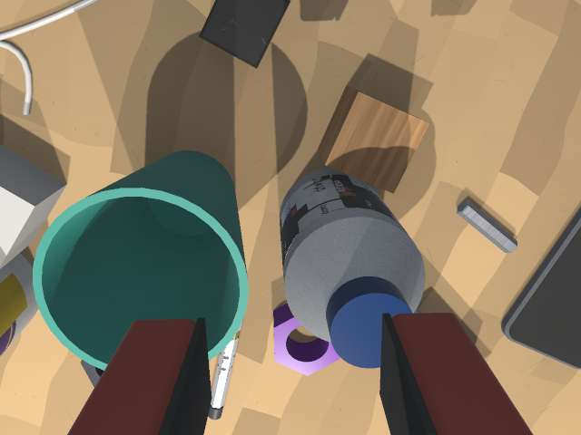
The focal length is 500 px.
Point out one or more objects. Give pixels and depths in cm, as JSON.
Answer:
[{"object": "cup", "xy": [145, 257], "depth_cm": 24.7}, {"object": "bottle", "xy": [346, 263], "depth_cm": 18.7}, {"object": "nut", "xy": [299, 351], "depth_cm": 30.4}, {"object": "block", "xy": [370, 140], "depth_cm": 23.6}, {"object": "pencil", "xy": [222, 378], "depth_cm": 31.0}]

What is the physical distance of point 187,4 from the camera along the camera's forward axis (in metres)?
0.248

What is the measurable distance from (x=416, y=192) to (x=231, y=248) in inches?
5.92

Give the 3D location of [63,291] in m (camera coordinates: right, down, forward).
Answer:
(-0.083, 0.027, 0.183)

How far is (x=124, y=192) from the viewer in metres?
0.160

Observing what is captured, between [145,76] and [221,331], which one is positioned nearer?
[221,331]

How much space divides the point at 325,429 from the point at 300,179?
0.175m

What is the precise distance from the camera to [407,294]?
0.191m

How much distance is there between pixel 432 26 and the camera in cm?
25.6

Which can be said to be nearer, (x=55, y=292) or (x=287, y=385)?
(x=55, y=292)

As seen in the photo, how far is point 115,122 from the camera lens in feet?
0.869

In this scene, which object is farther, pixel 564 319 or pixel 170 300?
pixel 564 319

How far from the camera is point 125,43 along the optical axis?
9.94 inches

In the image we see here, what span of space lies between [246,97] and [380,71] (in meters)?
0.072

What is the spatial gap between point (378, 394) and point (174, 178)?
8.63 inches

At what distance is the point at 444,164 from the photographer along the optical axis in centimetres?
28.1

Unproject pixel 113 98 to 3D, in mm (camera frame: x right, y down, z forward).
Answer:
(-92, -62, 261)

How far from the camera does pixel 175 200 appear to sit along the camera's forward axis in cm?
16.2
